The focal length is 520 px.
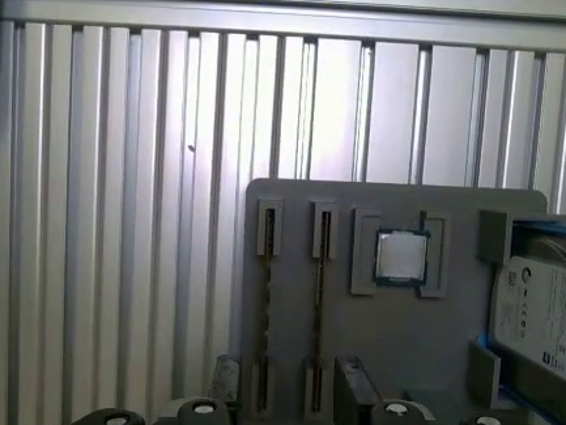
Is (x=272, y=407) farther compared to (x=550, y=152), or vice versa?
(x=550, y=152)

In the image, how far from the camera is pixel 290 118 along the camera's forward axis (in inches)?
14.04

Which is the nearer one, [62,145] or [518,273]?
[518,273]

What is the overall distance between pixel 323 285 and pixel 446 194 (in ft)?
0.340

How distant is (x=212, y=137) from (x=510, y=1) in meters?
0.220

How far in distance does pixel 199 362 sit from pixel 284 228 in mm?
115

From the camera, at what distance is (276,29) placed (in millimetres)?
352

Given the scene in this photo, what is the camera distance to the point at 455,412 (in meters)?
0.365

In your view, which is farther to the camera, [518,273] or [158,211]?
[158,211]

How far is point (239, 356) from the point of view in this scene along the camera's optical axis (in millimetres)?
362

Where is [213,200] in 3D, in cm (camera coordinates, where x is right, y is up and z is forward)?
(-4.9, 0.8, 35.8)

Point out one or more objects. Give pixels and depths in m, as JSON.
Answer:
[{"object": "gray holder", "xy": [407, 343], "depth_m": 0.362}]

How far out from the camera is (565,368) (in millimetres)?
278

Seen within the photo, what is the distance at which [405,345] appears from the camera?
0.362m

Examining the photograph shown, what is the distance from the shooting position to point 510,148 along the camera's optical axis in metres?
0.366

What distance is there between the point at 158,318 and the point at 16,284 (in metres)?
0.105

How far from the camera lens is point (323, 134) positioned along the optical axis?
1.176ft

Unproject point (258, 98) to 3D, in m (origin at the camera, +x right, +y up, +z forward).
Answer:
(-0.017, 0.077, 0.355)
